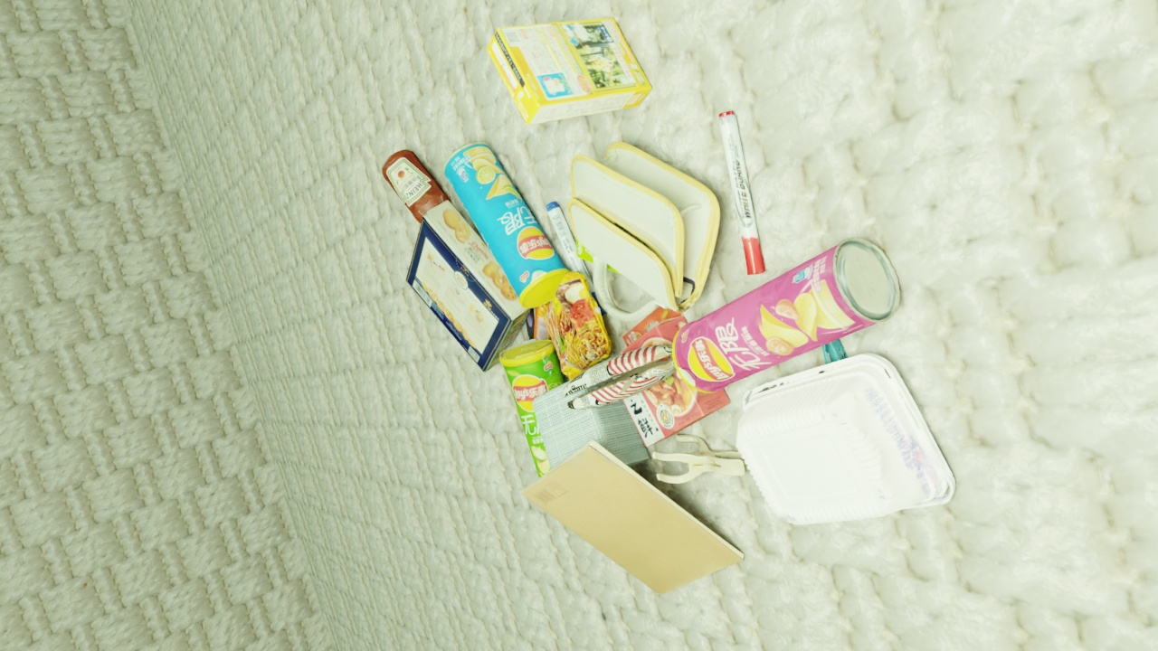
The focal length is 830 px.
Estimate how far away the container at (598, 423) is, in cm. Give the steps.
Opposite edges: (533, 402), (649, 456)
Physical size ~ 14.7 cm
Size in the image = sqrt((649 - 533)**2 + (456 - 402)**2) = 128 px
Distance from the camera = focal length * physical size / size in the image = 830 * 14.7 / 128 = 95.3 cm
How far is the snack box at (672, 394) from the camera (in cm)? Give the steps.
Opposite edges: (634, 325), (689, 426)
Physical size ~ 12.1 cm
Size in the image = sqrt((689 - 634)**2 + (426 - 325)**2) = 115 px
Distance from the camera = focal length * physical size / size in the image = 830 * 12.1 / 115 = 87.3 cm
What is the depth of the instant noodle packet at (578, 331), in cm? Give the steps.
Opposite edges: (564, 275), (594, 364)
Physical size ~ 11.0 cm
Size in the image = sqrt((594 - 564)**2 + (364 - 275)**2) = 94 px
Distance from the camera = focal length * physical size / size in the image = 830 * 11.0 / 94 = 97.1 cm
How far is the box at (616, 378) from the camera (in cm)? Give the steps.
Opposite edges: (566, 401), (672, 354)
Physical size ~ 11.8 cm
Size in the image = sqrt((672 - 566)**2 + (401 - 354)**2) = 116 px
Distance from the camera = focal length * physical size / size in the image = 830 * 11.8 / 116 = 84.4 cm
